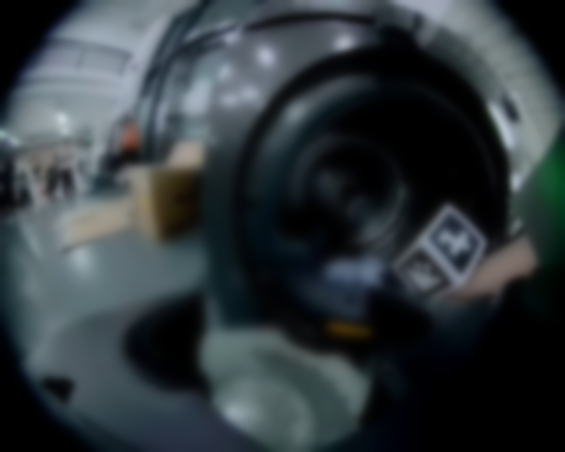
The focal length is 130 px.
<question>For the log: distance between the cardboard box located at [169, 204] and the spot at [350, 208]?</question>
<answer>103.6 cm</answer>
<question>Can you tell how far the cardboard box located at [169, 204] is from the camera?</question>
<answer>68.0 cm</answer>
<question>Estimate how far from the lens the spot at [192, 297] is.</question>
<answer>8.1 cm</answer>
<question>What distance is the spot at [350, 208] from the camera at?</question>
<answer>57.0 cm</answer>
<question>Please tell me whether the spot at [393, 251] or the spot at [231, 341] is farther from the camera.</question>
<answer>the spot at [393, 251]</answer>
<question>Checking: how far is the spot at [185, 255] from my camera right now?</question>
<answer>66.5 cm</answer>
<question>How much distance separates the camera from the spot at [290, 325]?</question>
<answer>21.3 cm</answer>
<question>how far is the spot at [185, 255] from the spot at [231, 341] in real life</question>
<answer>70.4 cm</answer>
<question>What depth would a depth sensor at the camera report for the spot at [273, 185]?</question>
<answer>15.1 cm</answer>
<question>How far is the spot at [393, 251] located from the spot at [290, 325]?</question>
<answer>51.3 cm</answer>
